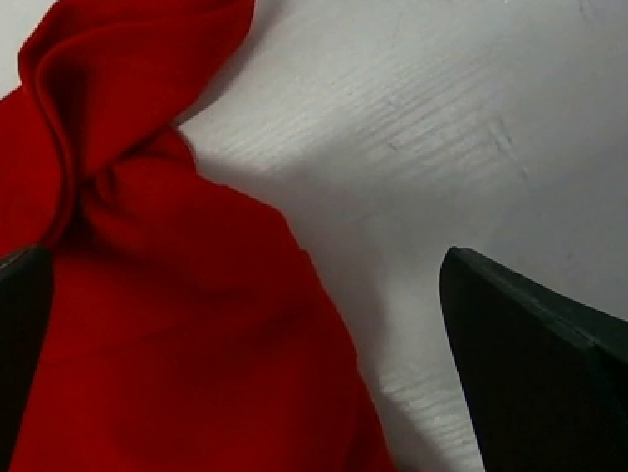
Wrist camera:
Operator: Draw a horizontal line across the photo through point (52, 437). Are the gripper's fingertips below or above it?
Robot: above
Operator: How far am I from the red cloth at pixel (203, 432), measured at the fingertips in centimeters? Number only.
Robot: 5.7
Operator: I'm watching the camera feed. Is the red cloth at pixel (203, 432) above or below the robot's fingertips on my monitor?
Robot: below
